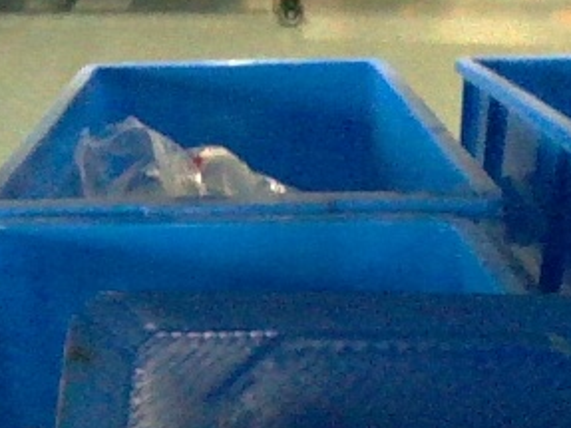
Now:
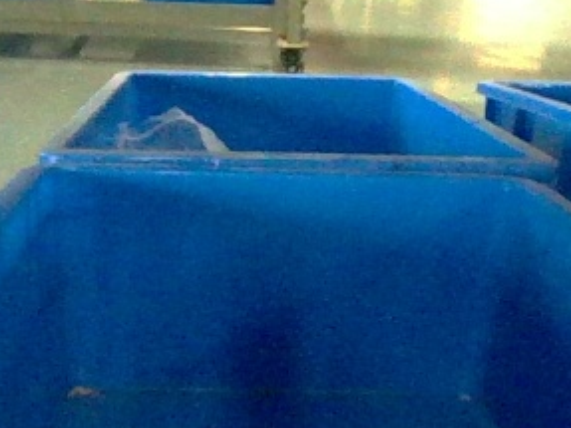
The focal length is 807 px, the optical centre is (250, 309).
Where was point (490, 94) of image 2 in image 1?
[466, 75]
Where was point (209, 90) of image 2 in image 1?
[178, 81]
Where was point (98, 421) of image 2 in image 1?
out of view
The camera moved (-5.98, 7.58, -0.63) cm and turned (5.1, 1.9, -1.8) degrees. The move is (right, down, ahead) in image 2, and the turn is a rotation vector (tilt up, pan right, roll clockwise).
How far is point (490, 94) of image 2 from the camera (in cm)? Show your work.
Match in image 1: (466, 75)
Lens distortion: small
Corrected for the turn = (466, 75) rotated by (-5.1, -1.9, 1.8) degrees = (439, 159)
Disparity in y = 159 - 94 = 65 px
Pixels from centre = 159 - 309 = -150 px
Depth = (focal length * move down - pixels from centre * move ahead) / disparity = (807 * 7.58 - (-150) * (-0.63)) / 65 = (6117.06 - 94.5) / 65 = 6022.56 / 65 = 92.7 cm
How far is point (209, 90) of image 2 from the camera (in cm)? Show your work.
Match in image 1: (178, 81)
Lens distortion: small
Corrected for the turn = (178, 81) rotated by (-5.1, -1.9, 1.8) degrees = (159, 154)
Disparity in y = 154 - 90 = 64 px
Pixels from centre = 154 - 309 = -155 px
Depth = (focal length * move down - pixels from centre * move ahead) / disparity = (807 * 7.58 - (-155) * (-0.63)) / 64 = (6117.06 - 97.65) / 64 = 6019.41 / 64 = 94.1 cm
